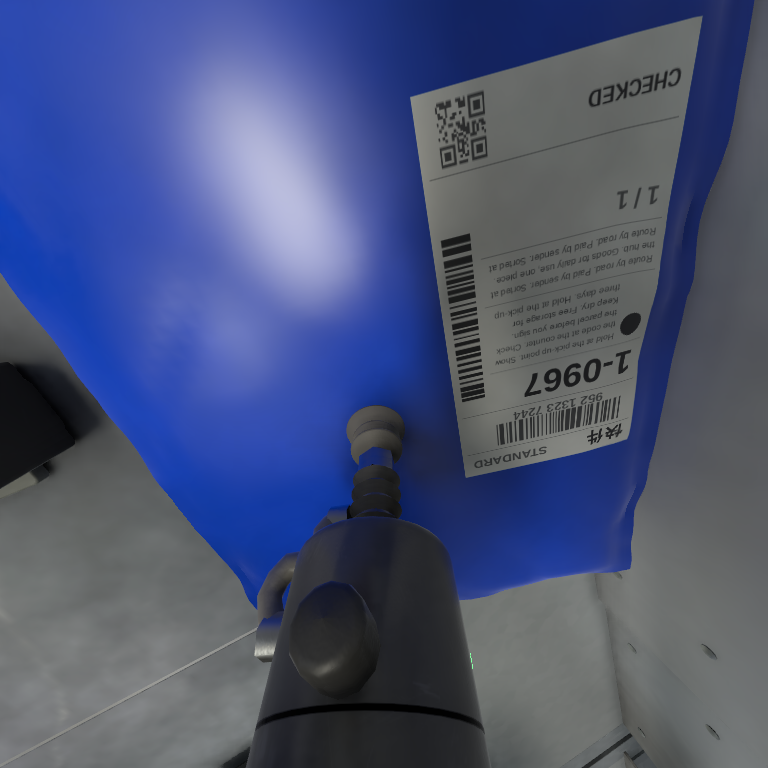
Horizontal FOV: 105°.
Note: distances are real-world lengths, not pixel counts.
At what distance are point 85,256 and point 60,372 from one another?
0.614 ft

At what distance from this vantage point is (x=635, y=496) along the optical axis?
160mm

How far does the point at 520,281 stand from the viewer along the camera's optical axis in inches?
3.97

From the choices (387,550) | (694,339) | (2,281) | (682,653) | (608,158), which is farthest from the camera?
(682,653)

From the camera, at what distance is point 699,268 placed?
0.14 meters

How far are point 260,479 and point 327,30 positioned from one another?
15.0 cm

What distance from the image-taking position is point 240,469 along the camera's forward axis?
13.0 cm

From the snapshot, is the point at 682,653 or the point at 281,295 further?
the point at 682,653

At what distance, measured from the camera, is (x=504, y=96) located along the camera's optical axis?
3.13 inches

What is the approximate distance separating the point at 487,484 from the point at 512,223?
0.366 feet

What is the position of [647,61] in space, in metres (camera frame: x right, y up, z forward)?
(0.071, 0.087, 0.078)

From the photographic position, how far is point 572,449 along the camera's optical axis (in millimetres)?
135

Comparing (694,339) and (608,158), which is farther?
(694,339)

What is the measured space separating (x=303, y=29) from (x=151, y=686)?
1.622 ft

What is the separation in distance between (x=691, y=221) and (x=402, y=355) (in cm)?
11.0

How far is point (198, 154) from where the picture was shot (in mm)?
81

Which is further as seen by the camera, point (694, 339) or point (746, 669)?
point (746, 669)

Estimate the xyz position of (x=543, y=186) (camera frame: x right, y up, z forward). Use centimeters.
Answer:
(4.9, 6.0, 8.9)

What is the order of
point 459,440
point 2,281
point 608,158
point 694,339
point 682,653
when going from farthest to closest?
point 682,653
point 2,281
point 694,339
point 459,440
point 608,158

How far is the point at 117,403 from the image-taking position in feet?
0.38

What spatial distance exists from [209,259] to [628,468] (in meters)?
0.20

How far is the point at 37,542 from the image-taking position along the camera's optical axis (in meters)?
0.23

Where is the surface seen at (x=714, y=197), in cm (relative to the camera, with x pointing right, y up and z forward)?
(14.0, 7.9, 12.3)
